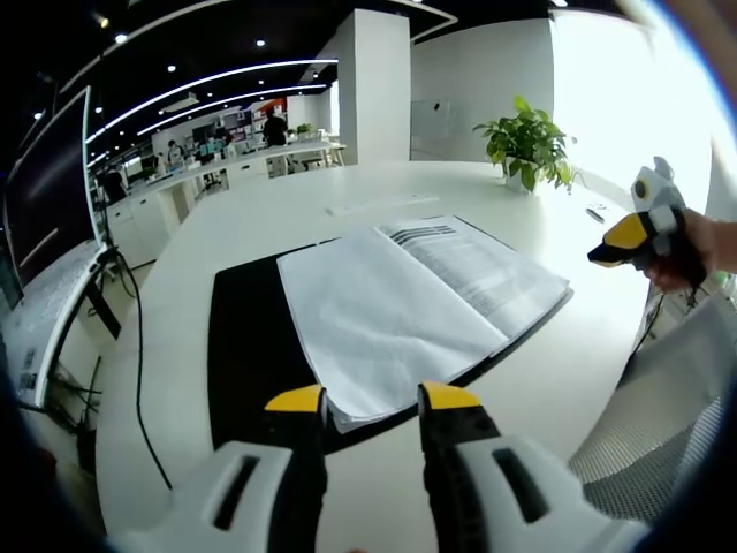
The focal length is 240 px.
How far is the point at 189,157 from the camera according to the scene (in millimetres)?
3887

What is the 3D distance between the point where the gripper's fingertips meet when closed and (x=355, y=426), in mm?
82

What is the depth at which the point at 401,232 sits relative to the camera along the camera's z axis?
413 millimetres

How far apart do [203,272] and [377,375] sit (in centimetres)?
35.1

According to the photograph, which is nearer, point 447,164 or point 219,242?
point 219,242

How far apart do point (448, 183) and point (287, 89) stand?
6.65 m

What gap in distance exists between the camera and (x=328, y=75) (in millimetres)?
4775

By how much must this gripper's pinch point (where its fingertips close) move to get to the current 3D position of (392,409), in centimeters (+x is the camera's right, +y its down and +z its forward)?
(1.3, 5.1, 6.1)

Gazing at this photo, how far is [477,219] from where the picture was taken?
500 mm

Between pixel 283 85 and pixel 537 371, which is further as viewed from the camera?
pixel 283 85

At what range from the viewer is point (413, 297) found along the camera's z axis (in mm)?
281

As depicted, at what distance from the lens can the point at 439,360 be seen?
8.31 inches

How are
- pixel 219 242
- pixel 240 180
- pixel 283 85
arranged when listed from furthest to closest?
pixel 283 85 → pixel 240 180 → pixel 219 242

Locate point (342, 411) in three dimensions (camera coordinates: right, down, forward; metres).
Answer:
(-0.024, 0.112, 0.176)

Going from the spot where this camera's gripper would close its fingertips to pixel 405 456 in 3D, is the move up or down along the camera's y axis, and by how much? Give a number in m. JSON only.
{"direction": "down", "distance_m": 0.079}

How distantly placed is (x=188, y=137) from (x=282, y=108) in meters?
2.61

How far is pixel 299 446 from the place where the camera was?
60 mm

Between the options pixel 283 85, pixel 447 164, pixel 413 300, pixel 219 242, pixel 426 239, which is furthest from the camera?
pixel 283 85

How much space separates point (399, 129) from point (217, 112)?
5.30 metres

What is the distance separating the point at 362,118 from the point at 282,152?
1029 mm

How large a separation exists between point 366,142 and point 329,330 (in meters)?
2.85

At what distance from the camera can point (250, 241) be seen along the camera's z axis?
17.36 inches

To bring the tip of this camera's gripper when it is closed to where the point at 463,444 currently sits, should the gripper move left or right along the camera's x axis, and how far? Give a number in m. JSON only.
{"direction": "right", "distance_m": 0.026}

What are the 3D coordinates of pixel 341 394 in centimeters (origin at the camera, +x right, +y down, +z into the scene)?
(-2.6, 10.2, 19.0)

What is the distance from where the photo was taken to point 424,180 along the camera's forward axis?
0.79 metres

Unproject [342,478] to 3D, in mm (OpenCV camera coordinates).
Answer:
(-21, 149, 131)
